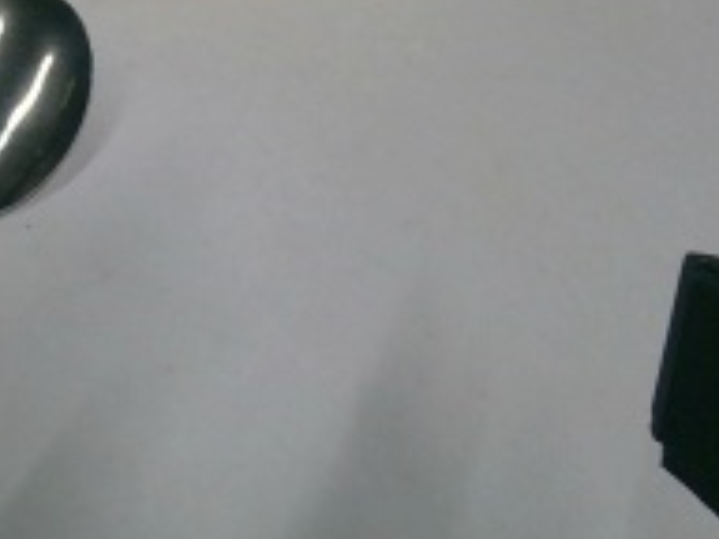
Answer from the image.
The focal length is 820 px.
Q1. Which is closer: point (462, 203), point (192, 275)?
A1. That's point (192, 275).

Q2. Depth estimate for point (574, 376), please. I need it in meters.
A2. 0.166 metres from the camera.

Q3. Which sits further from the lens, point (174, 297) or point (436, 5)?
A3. The farther one is point (436, 5).

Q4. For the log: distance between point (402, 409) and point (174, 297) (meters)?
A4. The distance is about 0.046 metres.

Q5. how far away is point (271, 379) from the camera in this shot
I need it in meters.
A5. Approximately 0.145 metres.

